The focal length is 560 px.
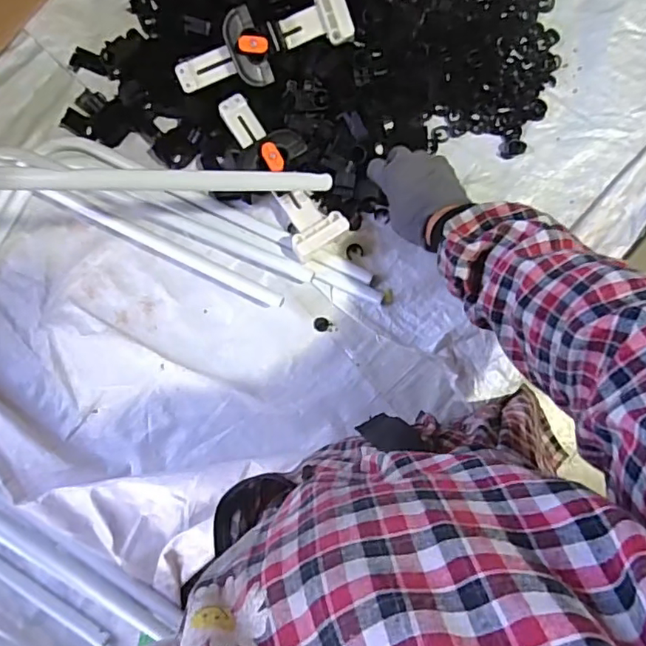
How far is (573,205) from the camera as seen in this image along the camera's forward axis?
0.612 m

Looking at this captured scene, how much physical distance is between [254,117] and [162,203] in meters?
0.147

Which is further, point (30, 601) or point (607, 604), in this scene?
point (30, 601)

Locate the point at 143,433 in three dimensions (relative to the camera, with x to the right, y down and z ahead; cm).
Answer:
(-20.6, 12.6, 63.5)

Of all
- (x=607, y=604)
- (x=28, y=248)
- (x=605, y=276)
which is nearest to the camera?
(x=607, y=604)

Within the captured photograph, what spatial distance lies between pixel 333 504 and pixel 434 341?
0.362 meters

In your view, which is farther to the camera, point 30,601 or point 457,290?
point 30,601

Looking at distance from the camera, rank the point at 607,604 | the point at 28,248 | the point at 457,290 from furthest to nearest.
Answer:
the point at 28,248 → the point at 457,290 → the point at 607,604

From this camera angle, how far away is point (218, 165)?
0.659m

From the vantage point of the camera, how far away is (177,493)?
582mm

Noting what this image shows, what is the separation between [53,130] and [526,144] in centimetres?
57.5

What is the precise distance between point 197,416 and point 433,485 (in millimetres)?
428

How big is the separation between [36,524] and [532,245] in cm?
58.1

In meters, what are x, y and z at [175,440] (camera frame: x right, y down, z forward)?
(-0.168, 0.134, 0.631)

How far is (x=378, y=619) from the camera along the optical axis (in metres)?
0.184

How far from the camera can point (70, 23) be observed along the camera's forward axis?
0.709 m

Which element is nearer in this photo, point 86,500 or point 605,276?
point 605,276

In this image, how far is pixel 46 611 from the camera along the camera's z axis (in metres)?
0.618

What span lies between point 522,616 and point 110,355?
574 mm

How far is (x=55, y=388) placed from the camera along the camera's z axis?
655 millimetres

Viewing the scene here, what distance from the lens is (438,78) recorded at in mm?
628

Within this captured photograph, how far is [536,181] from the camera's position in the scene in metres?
0.624

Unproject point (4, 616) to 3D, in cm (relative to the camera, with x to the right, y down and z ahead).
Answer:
(-35.2, 32.4, 61.2)
